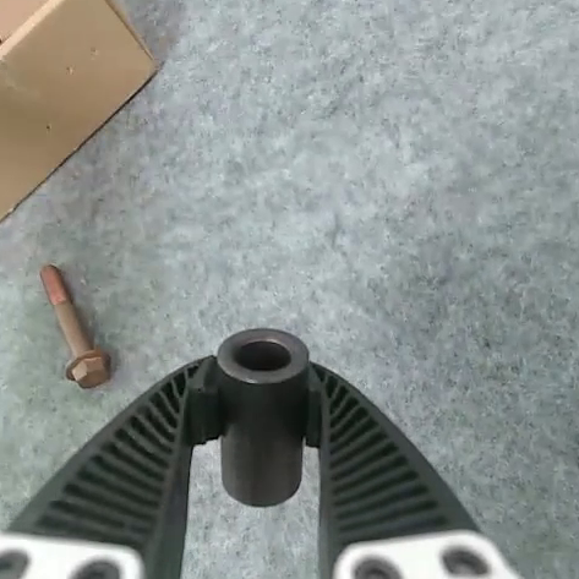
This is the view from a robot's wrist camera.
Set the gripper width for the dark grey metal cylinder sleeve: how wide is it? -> 0.7 inches
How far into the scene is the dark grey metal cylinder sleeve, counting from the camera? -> 4.7 inches
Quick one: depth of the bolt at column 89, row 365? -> 9.9 inches
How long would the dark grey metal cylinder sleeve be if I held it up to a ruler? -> 1.6 inches
